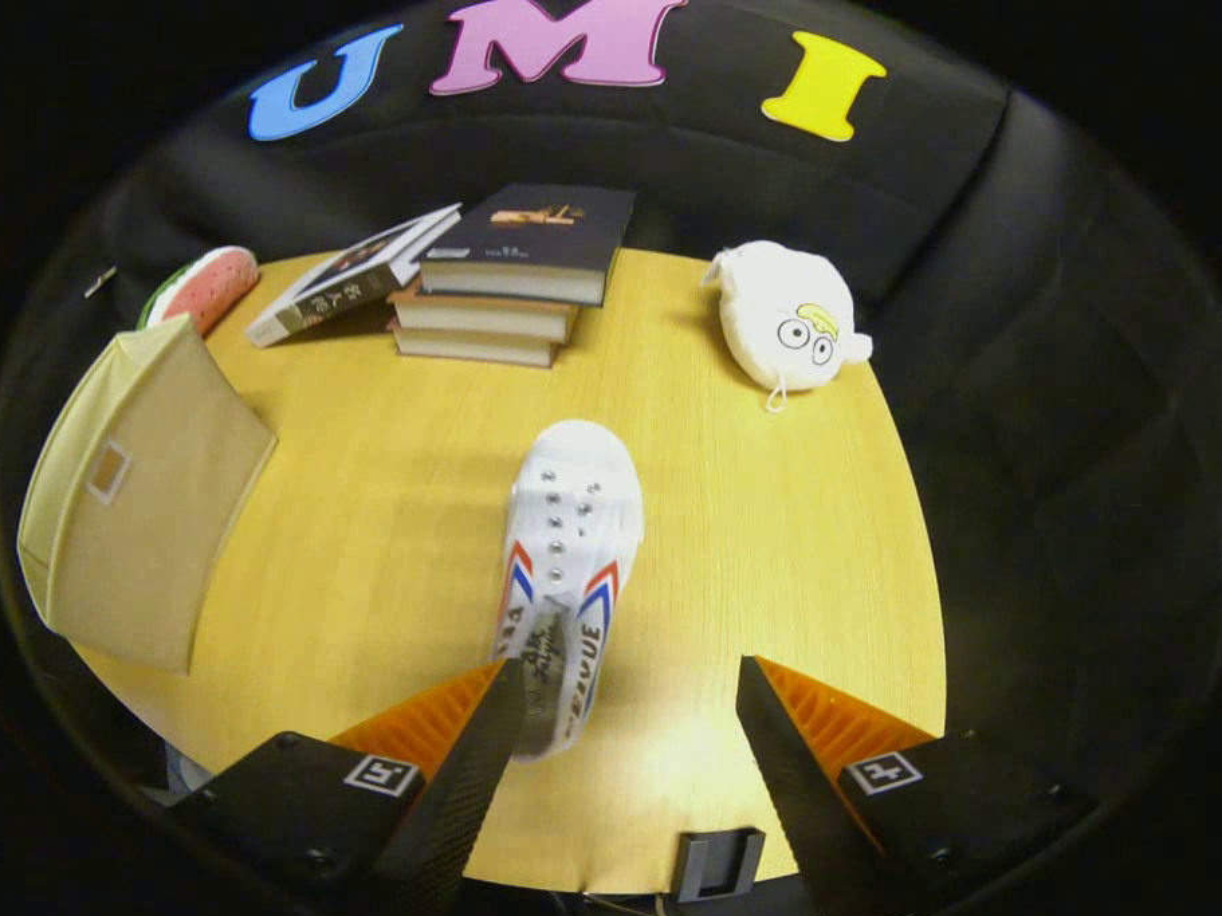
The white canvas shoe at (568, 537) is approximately 6.6 centimetres in width.
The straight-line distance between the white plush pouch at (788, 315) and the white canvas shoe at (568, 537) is 29.2 centimetres.
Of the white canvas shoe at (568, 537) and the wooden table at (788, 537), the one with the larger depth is the wooden table.
